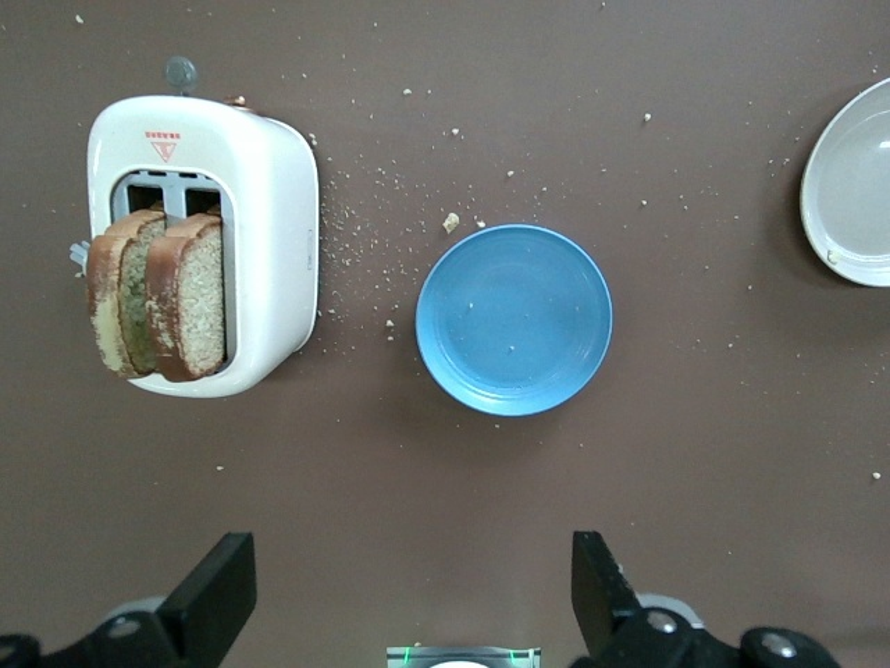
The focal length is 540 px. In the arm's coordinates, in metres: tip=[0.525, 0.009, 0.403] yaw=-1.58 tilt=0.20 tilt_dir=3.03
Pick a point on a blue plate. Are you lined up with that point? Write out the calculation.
Blue plate: pixel (515, 306)
Where the gripper would land: (447, 289)
Offset right in the picture ≈ 0.070 m
Offset up in the picture ≈ -0.019 m
Picture right, in the arm's axes = (cos(yaw), sin(yaw)) = (cos(-1.58), sin(-1.58)) = (-0.009, -1.000)
Picture up, in the arm's axes = (-sin(yaw), cos(yaw)) = (1.000, -0.009)
Move = offset right · picture right + offset up · picture up = 0.070 · (-0.009, -1.000) + (-0.019) · (1.000, -0.009) = (-0.020, -0.070) m
Goal = tip + move = (0.525, 0.009) + (-0.020, -0.070) = (0.505, -0.061) m
Distance to move = √((-0.020)² + (-0.070)²) = 0.073 m
Lined up (within 0.02 m)? 0.073 ≥ 0.02, so no
